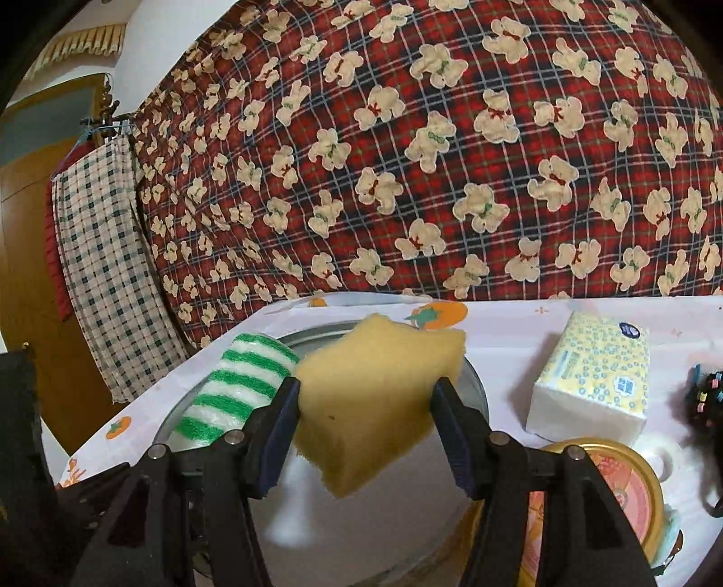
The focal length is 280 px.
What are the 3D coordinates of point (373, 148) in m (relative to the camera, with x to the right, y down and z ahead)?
(0.013, -0.231, 0.347)

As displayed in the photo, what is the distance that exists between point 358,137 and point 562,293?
0.384 m

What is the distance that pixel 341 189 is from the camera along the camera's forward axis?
40.0cm

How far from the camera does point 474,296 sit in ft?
1.362

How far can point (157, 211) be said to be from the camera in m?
0.700

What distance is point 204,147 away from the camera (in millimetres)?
480

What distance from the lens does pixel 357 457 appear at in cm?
10.4

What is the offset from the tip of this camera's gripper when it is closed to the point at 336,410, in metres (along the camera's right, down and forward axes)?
(-0.012, 0.004, -0.022)

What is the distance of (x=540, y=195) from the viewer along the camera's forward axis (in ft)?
0.932

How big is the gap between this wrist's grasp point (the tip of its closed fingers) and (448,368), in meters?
0.039

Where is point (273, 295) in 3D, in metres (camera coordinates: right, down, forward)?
(-0.223, -0.039, 0.656)

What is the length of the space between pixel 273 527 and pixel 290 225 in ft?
1.498

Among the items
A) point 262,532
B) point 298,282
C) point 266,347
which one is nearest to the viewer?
point 262,532

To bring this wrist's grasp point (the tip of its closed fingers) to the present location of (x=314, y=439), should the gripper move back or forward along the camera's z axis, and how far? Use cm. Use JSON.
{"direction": "back", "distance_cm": 2.1}

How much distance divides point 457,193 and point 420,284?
0.525 ft

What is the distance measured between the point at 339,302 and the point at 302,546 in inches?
17.23

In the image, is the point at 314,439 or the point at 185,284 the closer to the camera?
the point at 314,439

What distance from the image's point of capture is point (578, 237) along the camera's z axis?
0.293 metres

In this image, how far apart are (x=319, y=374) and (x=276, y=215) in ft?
1.454

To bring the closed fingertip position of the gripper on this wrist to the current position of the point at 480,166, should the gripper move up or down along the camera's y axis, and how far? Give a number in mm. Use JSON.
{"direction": "up", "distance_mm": 224}

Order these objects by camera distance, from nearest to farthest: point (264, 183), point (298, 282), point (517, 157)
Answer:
1. point (517, 157)
2. point (264, 183)
3. point (298, 282)

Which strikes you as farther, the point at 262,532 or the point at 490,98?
the point at 490,98

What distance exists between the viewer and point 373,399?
109 millimetres

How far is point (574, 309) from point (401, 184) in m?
0.305

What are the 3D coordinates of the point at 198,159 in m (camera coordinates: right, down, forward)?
(-0.400, -0.364, 0.505)

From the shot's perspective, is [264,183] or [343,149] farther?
[264,183]

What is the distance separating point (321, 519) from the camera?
0.491 ft
